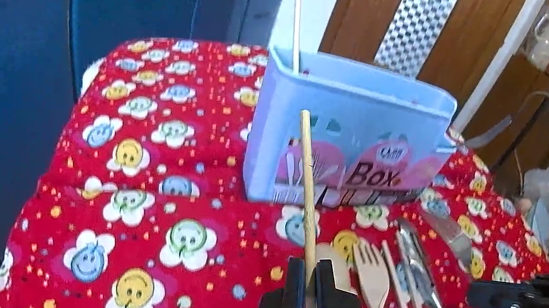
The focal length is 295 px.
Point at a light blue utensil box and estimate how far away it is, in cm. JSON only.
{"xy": [348, 132], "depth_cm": 20.4}
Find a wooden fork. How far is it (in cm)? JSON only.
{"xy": [370, 274], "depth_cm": 21.0}
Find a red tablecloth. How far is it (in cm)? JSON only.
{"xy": [138, 236], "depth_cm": 17.6}
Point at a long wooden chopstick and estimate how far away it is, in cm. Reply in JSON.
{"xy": [308, 175], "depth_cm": 14.1}
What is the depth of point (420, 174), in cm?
27.0
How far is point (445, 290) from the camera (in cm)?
22.8
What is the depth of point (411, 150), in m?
0.236
